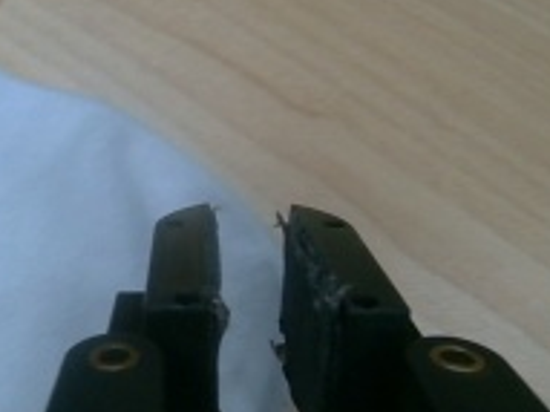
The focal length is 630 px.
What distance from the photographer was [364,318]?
0.076 m

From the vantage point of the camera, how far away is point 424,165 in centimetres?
17.2

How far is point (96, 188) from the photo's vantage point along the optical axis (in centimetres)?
14.4

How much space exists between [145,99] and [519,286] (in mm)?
105

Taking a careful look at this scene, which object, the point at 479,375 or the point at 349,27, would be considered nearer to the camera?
the point at 479,375

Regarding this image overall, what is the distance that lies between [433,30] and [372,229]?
6.7 centimetres

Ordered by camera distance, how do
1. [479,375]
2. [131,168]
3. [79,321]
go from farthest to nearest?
1. [131,168]
2. [79,321]
3. [479,375]

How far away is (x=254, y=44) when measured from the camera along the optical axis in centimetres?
17.6

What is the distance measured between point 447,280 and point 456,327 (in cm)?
1.1

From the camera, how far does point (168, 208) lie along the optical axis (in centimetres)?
14.7

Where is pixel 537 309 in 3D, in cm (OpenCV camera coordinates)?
(6.3, 2.6, 16.2)

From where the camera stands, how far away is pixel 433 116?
0.587 ft

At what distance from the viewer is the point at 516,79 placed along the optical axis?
19.0 centimetres

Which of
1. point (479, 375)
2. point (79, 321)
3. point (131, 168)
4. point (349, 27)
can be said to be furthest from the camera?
point (349, 27)

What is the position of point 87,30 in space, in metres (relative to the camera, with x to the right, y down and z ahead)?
(-0.051, -0.048, 0.167)

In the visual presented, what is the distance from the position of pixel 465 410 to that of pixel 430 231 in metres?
0.103

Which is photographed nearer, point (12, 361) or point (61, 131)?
point (12, 361)

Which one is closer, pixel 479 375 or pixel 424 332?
pixel 479 375

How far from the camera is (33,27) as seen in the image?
0.164m

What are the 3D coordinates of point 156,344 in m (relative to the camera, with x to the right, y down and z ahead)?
(-0.014, 0.017, 0.074)

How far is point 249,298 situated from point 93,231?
38mm

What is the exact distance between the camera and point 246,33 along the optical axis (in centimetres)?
17.7

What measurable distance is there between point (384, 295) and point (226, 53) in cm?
11.1
